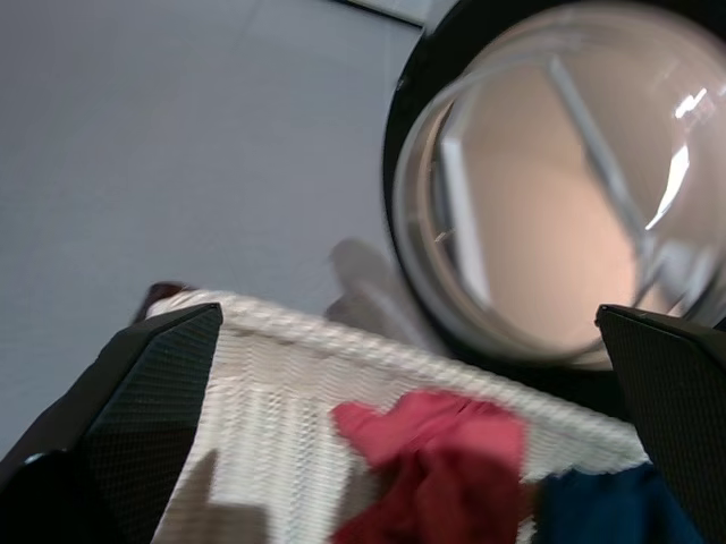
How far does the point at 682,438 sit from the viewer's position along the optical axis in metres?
0.08

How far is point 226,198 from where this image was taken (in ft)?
2.70

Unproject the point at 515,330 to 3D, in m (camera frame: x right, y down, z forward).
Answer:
(0.125, 0.045, 0.360)

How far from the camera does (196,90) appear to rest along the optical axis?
989 mm

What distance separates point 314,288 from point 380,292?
0.404 ft

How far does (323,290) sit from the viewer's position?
768mm

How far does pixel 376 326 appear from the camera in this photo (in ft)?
2.49

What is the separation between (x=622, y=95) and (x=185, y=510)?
362 millimetres

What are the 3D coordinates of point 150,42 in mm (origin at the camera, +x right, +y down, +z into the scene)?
(-503, -557, 1046)

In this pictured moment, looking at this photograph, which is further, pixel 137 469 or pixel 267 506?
pixel 267 506

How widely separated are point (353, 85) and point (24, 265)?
92.8 centimetres

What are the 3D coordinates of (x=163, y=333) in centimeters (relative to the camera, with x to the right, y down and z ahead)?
(-3.8, 1.1, 8.6)

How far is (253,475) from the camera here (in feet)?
0.78

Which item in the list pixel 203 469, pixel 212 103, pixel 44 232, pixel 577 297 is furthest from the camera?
pixel 212 103

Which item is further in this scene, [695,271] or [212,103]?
[212,103]

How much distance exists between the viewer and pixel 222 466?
23.3 centimetres

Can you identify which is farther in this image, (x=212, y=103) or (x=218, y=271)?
(x=212, y=103)

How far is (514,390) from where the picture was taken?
28.0 centimetres

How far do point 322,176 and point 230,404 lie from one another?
2.486ft

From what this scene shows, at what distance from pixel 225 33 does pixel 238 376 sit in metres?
1.19

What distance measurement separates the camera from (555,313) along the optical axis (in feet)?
1.15

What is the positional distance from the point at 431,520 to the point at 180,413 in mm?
189

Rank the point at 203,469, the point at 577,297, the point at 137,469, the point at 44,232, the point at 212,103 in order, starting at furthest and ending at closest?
the point at 212,103 > the point at 44,232 > the point at 577,297 > the point at 203,469 > the point at 137,469
